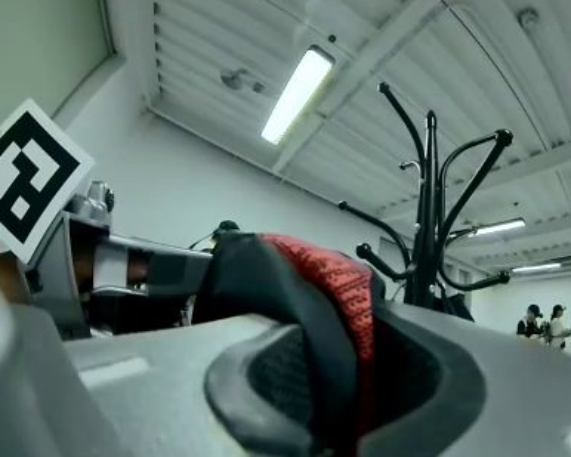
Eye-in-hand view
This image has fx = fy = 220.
(1) Give me the depth of point (232, 64).
a. 1.26 m
b. 1.83 m
Solution: b
(2) Nearer to camera: point (178, 164), or point (348, 219)?
a. point (178, 164)
b. point (348, 219)
Solution: a
(3) How distant is point (348, 219) from point (232, 64)?
a. 1.63 m
b. 2.82 m
c. 4.87 m
d. 8.41 m
Solution: b
(4) What's the camera depth reading for point (391, 181)?
a. 1.52 m
b. 4.78 m
c. 2.70 m
Solution: c
